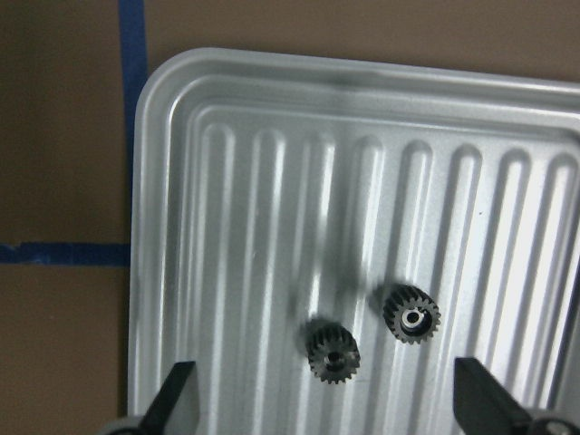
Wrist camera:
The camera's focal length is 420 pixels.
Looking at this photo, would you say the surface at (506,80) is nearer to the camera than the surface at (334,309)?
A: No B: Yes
B: Yes
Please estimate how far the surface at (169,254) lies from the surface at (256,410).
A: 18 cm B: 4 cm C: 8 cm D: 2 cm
C: 8 cm
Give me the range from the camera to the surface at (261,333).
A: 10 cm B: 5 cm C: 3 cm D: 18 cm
D: 18 cm
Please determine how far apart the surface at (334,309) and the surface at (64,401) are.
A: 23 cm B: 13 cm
B: 13 cm
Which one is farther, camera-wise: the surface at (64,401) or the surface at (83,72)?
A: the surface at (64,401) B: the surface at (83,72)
A: the surface at (64,401)
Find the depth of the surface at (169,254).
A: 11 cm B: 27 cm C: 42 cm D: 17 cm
D: 17 cm
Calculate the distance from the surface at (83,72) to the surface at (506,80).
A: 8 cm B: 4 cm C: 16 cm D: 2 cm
C: 16 cm
